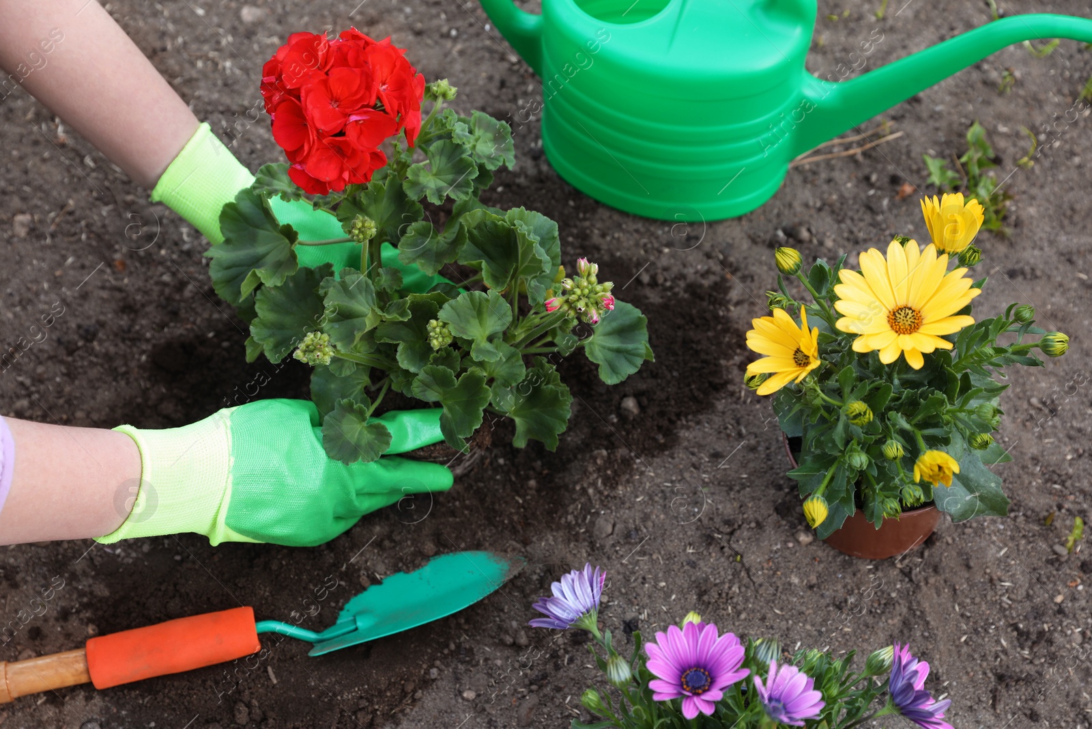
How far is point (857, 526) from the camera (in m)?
1.039
